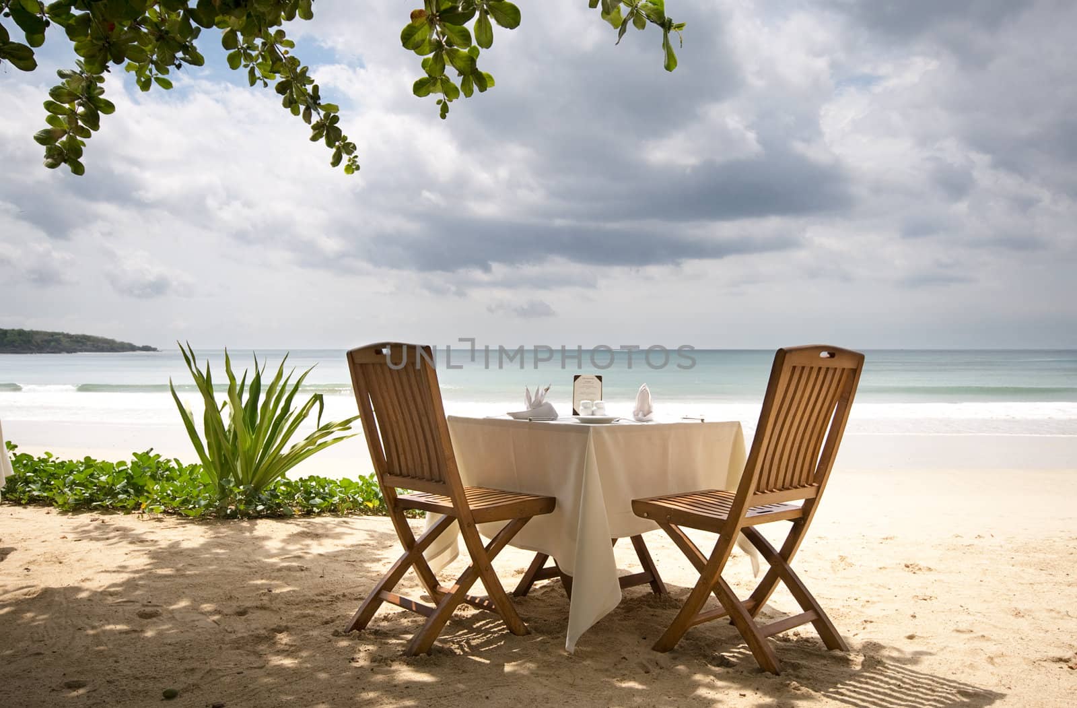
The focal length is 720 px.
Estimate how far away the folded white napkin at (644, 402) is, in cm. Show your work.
Edge pixels: (644, 384), (642, 422)
True size ≈ 15.9 cm
Apparent size = √((644 − 642)² + (422 − 384)²) = 38 px
Distance from the camera = focal length × true size ÷ apparent size = 720 × 15.9 ÷ 38 = 301.3 cm
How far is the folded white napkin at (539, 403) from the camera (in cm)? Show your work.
Edge pixels: (548, 385), (553, 419)
True size ≈ 14.1 cm
Apparent size = √((553 − 548)² + (419 − 385)²) = 34 px
Distance from the camera = focal length × true size ÷ apparent size = 720 × 14.1 ÷ 34 = 298.6 cm
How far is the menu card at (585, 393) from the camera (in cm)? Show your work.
Edge pixels: (577, 374), (577, 415)
True size ≈ 18.7 cm
Apparent size = 415 − 374 = 41 px
Distance from the camera = focal length × true size ÷ apparent size = 720 × 18.7 ÷ 41 = 328.4 cm
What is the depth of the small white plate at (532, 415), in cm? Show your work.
Edge pixels: (507, 414), (558, 414)
True size ≈ 20.4 cm
Apparent size = 558 − 507 = 51 px
Distance from the camera = focal length × true size ÷ apparent size = 720 × 20.4 ÷ 51 = 288.0 cm
